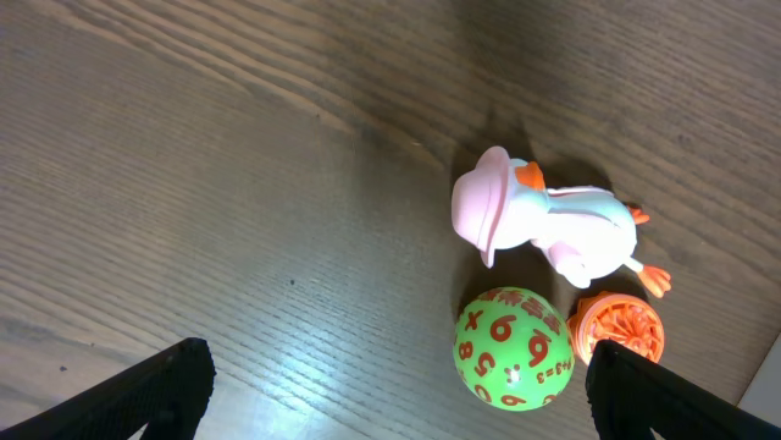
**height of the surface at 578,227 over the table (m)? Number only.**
0.045

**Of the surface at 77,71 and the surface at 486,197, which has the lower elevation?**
surface at 77,71

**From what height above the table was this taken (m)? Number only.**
0.260

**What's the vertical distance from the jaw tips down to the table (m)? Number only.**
0.164

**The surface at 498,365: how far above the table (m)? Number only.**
0.063

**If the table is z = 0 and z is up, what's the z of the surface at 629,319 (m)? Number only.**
0.024

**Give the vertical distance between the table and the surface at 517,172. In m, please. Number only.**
0.051

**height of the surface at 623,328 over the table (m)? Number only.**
0.024

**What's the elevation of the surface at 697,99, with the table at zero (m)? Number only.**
0.000

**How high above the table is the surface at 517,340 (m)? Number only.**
0.063

